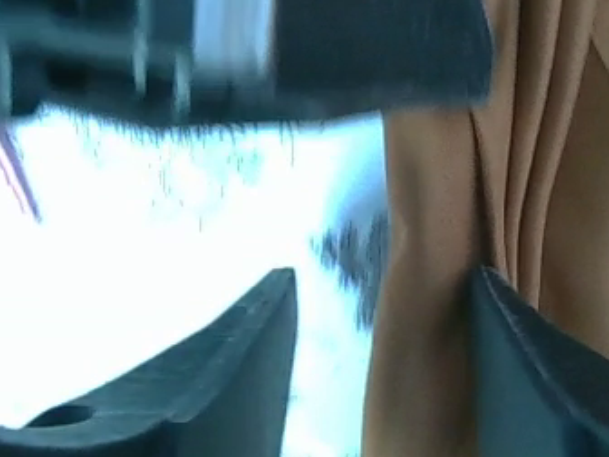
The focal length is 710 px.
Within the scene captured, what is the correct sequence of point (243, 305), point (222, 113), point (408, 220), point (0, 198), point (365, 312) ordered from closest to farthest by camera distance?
point (222, 113), point (243, 305), point (408, 220), point (365, 312), point (0, 198)

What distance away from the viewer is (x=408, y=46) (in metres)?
0.106

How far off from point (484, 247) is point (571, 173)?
0.078 ft

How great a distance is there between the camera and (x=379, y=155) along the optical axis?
0.158 m

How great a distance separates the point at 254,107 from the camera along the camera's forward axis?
0.067m

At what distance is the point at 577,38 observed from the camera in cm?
12.9

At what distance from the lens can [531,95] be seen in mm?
134

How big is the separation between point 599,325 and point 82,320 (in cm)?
13.8

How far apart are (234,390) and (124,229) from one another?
4.36 inches

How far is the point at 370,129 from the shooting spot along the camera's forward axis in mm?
157

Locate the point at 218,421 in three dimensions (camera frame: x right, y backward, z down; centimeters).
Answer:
(-0.9, -8.3, 2.2)

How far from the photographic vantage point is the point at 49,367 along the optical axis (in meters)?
0.220

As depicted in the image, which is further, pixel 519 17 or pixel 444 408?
pixel 444 408

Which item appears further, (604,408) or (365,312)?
(365,312)

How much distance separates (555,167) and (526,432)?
7.1 centimetres

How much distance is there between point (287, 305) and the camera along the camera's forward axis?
130 millimetres

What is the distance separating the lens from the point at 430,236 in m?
0.143

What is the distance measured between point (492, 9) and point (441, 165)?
31 millimetres

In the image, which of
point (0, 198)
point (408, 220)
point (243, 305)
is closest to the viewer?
point (243, 305)

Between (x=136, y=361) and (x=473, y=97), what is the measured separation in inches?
4.95

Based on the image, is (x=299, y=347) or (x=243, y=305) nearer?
(x=243, y=305)

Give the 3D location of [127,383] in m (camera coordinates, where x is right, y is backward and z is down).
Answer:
(-0.021, -0.090, 0.019)

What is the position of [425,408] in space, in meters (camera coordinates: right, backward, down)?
(0.026, -0.153, 0.039)
